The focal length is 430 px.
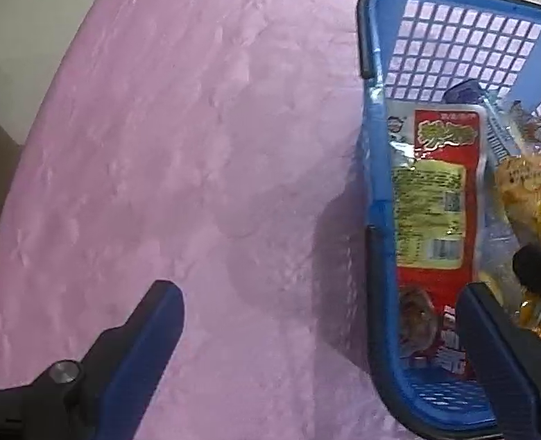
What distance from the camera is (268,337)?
10.63 inches

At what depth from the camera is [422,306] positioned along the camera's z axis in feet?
0.782

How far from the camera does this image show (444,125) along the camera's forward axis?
259mm

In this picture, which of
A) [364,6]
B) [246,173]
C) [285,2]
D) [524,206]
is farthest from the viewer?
[285,2]

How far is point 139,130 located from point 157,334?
0.866ft

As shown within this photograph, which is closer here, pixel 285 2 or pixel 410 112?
pixel 410 112

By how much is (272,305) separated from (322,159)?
0.116 m

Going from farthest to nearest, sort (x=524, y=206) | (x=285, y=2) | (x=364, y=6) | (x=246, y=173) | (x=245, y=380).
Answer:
(x=285, y=2), (x=246, y=173), (x=245, y=380), (x=364, y=6), (x=524, y=206)

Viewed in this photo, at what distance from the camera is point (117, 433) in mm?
74

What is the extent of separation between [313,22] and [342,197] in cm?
18.7

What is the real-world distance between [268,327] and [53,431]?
0.216 metres

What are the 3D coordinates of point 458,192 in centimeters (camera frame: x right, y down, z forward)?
(11.9, -1.6, 25.1)

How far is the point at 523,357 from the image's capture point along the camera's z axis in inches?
2.86

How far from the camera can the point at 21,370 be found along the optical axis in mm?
255

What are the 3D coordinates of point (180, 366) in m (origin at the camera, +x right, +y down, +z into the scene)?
(-0.059, 0.096, 0.262)

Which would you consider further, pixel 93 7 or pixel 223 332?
pixel 93 7

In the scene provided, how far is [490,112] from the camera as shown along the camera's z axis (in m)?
0.251

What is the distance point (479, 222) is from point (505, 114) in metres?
0.090

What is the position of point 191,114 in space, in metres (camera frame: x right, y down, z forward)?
(-0.066, -0.085, 0.336)

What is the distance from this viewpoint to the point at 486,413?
13.7 cm

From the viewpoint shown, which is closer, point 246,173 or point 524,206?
point 524,206

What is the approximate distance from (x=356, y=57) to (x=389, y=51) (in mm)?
94

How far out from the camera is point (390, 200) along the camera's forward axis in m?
0.174
